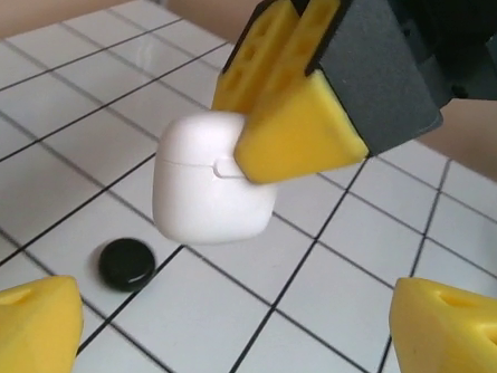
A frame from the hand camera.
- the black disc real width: 46 millimetres
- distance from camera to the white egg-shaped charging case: 139 millimetres
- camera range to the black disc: 368 millimetres
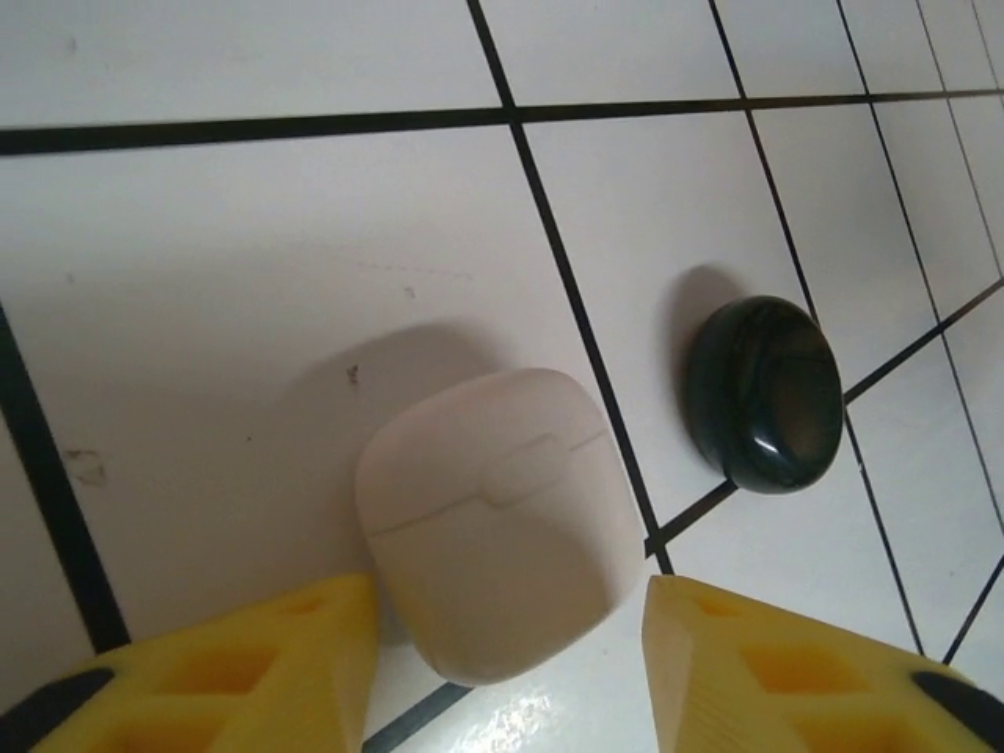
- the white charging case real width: 41 millimetres
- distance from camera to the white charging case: 90 millimetres
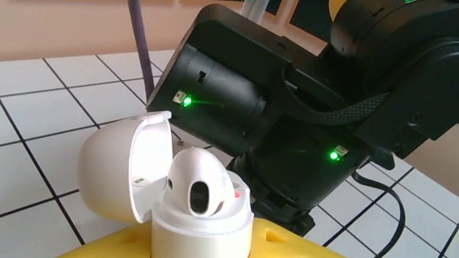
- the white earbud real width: 14 millimetres
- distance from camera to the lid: 66 millimetres
